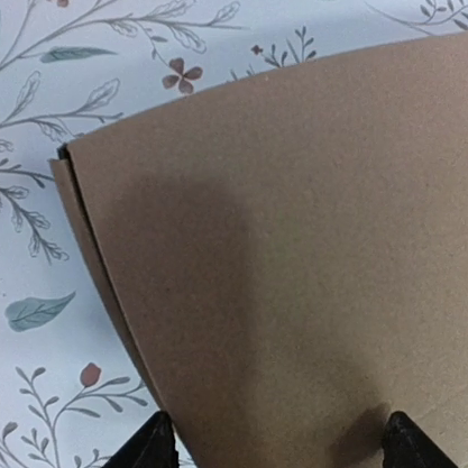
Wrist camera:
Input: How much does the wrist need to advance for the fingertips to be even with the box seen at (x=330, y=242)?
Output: Around 3.0 centimeters forward.
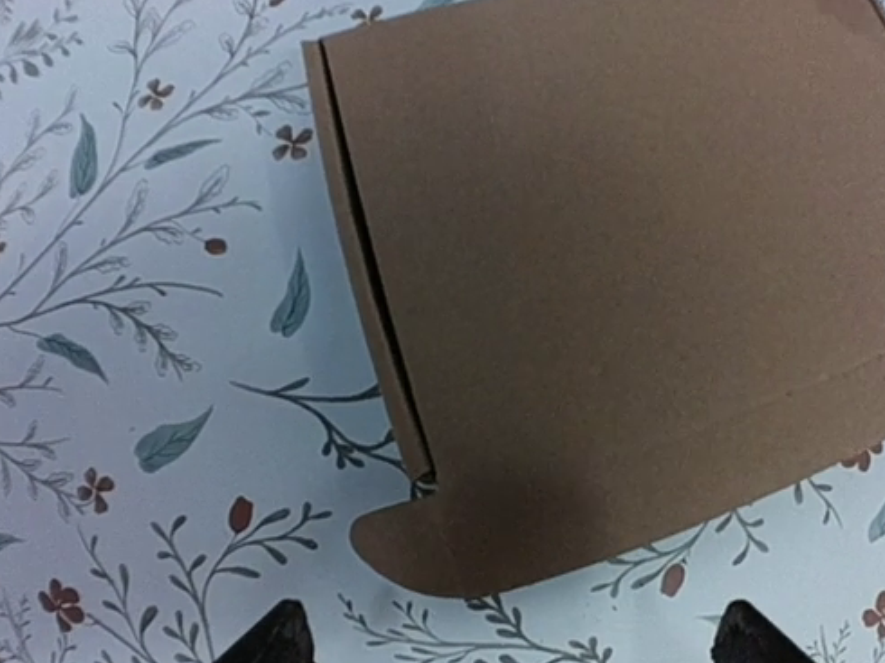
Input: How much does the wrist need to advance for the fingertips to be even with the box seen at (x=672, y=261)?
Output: Around 8.5 centimeters forward.
